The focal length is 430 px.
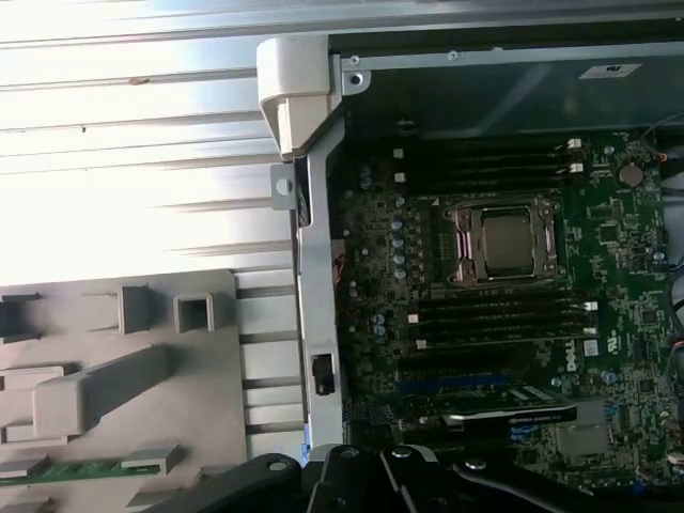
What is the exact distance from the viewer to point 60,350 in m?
0.360

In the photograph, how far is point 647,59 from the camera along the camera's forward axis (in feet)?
0.781

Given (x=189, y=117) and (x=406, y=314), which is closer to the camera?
(x=406, y=314)

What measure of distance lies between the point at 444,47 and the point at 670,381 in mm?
344

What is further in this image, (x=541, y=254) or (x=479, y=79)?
(x=541, y=254)

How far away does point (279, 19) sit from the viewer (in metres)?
0.382

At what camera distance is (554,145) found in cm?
36.2

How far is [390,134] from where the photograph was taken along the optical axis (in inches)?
13.55

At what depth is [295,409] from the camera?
0.370 metres

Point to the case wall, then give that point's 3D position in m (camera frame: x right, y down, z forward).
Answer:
(317,322), at (-0.011, 0.029, 0.206)

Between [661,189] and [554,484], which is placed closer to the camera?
[554,484]

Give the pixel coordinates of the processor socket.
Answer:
[502, 241]

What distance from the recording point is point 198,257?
37.4cm

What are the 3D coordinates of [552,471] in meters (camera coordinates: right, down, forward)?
(0.180, 0.177, 0.355)

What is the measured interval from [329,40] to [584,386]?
0.339 metres

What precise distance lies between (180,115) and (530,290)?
34.3cm

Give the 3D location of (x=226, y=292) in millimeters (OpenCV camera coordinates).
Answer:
(-99, 26, 368)

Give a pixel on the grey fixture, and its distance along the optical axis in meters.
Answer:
(140, 374), 0.314 meters

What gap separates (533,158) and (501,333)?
15.3 centimetres

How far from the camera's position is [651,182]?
1.200ft
